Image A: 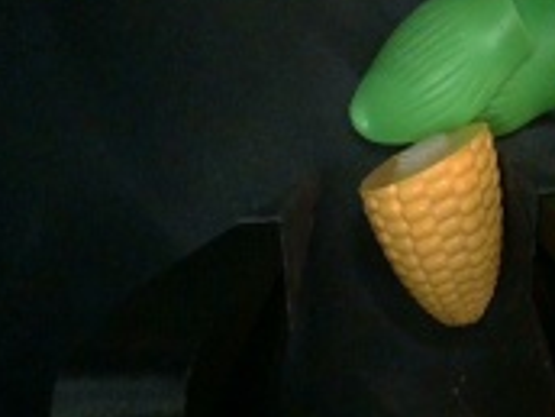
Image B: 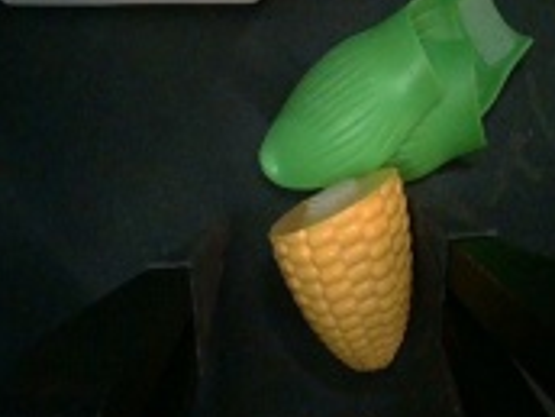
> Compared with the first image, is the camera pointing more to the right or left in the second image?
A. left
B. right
B
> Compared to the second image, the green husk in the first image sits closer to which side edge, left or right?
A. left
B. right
B
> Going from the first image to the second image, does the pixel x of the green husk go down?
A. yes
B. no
A
